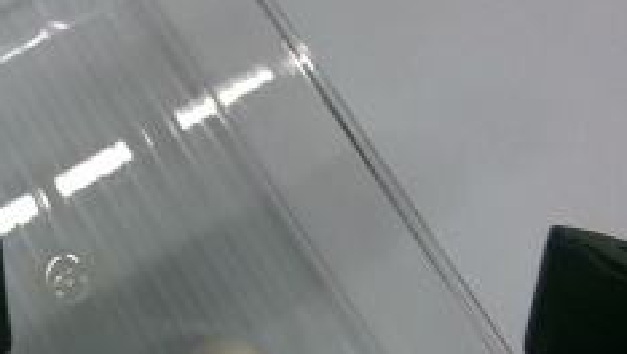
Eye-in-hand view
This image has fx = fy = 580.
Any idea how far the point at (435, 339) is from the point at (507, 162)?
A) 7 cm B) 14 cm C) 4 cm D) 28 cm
A

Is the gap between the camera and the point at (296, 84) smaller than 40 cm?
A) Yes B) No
A

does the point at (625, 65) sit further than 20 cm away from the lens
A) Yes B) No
A

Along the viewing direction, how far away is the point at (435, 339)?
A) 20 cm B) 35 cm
A

